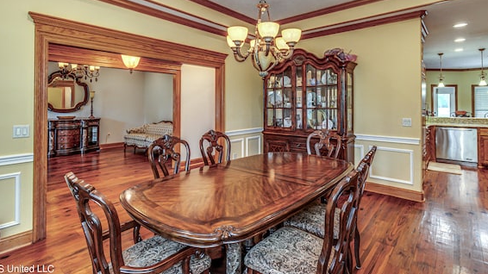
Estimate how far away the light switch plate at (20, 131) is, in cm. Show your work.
Edges: (12, 131), (29, 131)
Actual size ≈ 16.4 cm
Apparent size = 29 − 12 = 17 px
Focal length ≈ 250 px
Depth = focal length × actual size / apparent size = 250 × 16.4 / 17 = 241.2 cm
